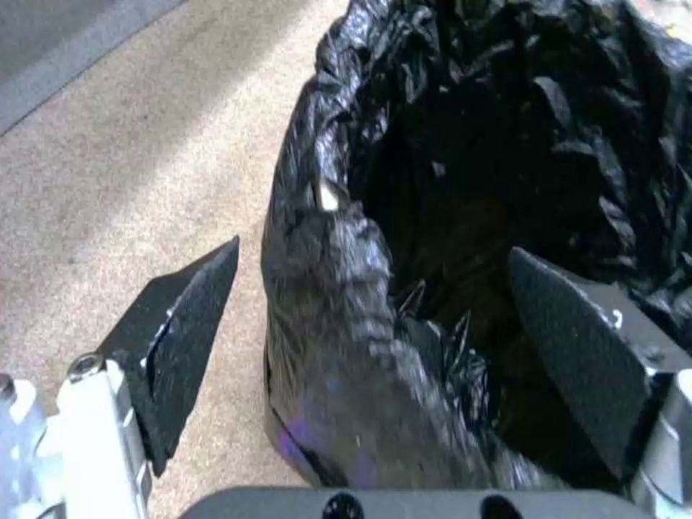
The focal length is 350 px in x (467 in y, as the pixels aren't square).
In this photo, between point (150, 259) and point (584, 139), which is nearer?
point (584, 139)

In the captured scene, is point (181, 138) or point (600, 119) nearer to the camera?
point (600, 119)

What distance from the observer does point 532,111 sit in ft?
0.895

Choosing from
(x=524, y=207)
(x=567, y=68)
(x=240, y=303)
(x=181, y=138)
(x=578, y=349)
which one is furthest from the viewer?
(x=181, y=138)

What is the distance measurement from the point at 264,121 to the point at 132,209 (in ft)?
0.600

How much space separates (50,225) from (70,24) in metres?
0.187

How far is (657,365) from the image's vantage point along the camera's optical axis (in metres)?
0.067

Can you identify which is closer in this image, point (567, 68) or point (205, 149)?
point (567, 68)

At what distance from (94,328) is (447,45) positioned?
0.389 m

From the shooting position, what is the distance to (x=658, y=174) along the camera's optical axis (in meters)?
0.235

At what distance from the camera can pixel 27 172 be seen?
404mm

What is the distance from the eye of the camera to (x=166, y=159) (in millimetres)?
436

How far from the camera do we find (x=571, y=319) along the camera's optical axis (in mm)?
86

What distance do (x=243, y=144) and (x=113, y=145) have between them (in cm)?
15.4

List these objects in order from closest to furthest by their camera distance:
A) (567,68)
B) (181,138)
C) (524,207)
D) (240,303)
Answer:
(567,68), (524,207), (240,303), (181,138)

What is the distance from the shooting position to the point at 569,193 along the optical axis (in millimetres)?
281

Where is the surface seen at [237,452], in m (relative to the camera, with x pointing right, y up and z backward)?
(-0.105, -0.141, -0.342)

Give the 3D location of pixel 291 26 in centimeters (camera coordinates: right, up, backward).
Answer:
(-8.4, 26.9, -54.2)

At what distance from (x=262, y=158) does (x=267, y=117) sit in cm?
5.2

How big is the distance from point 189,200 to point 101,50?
200mm

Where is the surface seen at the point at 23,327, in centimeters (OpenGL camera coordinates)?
(-32.6, -5.2, -35.4)

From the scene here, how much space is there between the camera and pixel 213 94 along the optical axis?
18.75 inches

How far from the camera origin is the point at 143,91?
0.457 metres
